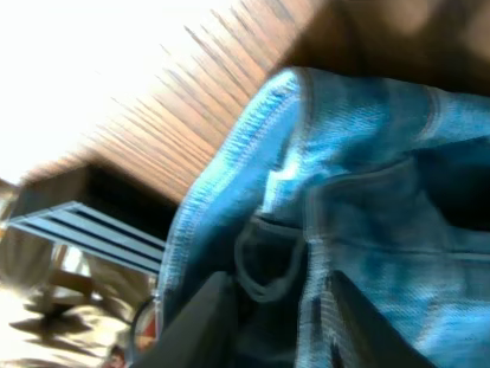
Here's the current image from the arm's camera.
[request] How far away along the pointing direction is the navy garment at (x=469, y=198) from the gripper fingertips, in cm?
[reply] Something like 5.0 cm.
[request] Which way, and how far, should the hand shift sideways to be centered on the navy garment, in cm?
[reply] 7.2 cm right, approximately.
